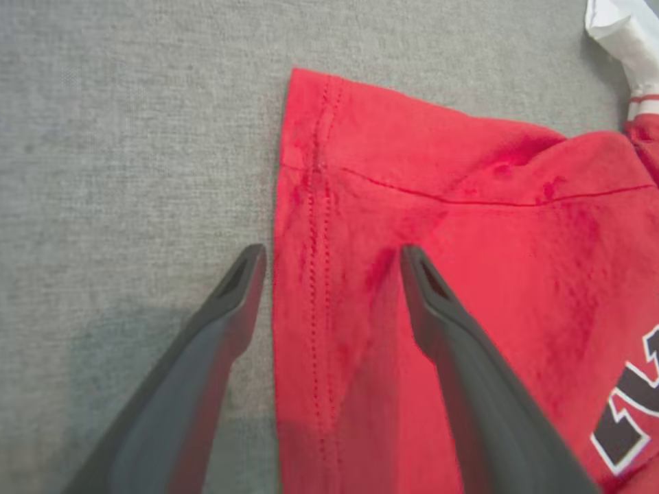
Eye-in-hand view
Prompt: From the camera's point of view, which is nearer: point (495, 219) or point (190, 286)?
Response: Point (190, 286)

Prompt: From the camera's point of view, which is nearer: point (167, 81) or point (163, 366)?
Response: Point (163, 366)

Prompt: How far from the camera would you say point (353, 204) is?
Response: 11.4 cm

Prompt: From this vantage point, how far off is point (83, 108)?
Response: 9.3 cm

